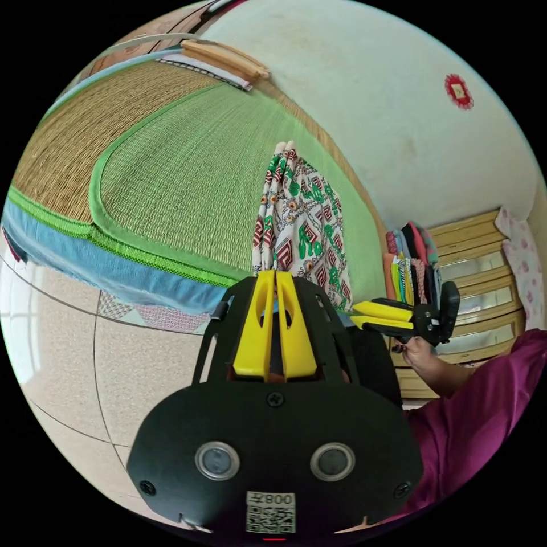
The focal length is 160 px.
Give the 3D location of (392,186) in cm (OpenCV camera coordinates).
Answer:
(123.9, -97.5, 125.3)

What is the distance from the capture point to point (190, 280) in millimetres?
212

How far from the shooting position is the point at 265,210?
31.2 centimetres

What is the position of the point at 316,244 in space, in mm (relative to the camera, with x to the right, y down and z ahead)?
(101, -84, 389)

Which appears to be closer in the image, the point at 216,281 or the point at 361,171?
the point at 216,281

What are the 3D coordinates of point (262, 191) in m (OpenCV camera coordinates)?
(-0.032, -0.200, 0.336)

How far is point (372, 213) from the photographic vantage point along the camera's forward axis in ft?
4.35

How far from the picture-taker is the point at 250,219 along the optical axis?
0.29 m

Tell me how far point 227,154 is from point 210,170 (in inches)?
3.26

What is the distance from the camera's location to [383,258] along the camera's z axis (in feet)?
3.85

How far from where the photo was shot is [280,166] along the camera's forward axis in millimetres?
353

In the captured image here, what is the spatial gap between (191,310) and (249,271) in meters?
0.15

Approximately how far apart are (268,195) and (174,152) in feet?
0.70

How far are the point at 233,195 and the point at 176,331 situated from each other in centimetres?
79.6

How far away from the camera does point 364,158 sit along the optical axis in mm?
1065

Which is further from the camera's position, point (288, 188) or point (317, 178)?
point (317, 178)

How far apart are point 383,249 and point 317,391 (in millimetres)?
1673

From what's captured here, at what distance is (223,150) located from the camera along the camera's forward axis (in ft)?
0.92

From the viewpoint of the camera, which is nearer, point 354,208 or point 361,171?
point 354,208

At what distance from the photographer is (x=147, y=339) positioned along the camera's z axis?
24.76 inches

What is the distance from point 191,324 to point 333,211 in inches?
35.37

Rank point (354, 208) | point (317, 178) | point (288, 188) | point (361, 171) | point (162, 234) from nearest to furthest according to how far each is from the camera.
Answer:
point (162, 234)
point (288, 188)
point (317, 178)
point (354, 208)
point (361, 171)

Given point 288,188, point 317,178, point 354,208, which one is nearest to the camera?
point 288,188
